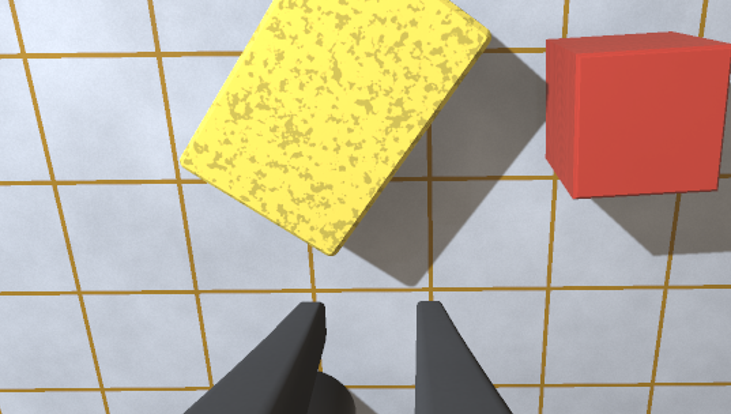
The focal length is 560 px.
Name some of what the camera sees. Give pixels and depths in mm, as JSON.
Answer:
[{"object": "cube", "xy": [636, 113], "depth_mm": 175}, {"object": "sponge", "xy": [334, 89], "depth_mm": 198}]

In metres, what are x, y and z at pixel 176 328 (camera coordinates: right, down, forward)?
(-0.090, 0.058, 0.287)

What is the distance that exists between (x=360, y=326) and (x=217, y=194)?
91mm

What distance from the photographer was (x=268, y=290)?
10.78 inches

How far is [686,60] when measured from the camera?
167mm

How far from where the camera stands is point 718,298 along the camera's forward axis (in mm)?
252

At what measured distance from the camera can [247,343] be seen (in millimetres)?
286

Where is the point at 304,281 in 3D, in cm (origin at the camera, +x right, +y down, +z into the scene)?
(-2.8, 3.4, 27.0)

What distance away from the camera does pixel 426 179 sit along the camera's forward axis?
0.802 feet

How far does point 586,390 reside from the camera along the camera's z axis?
278 millimetres

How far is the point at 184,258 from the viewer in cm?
27.1

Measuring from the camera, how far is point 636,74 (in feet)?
0.56
